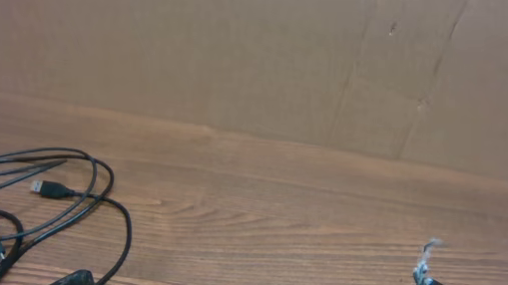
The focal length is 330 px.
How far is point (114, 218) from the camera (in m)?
0.354
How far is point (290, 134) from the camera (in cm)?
62.4
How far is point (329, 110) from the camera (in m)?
0.601
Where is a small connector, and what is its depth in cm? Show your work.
Position in the image: (50, 189)
Endpoints: (31, 187), (74, 192)
Size in the image = √((74 - 31)² + (192 - 187)²) = 43 px
Physical size ≈ 4.7 cm
Depth = focal length × physical size / size in the image = 330 × 4.7 / 43 = 36.1 cm
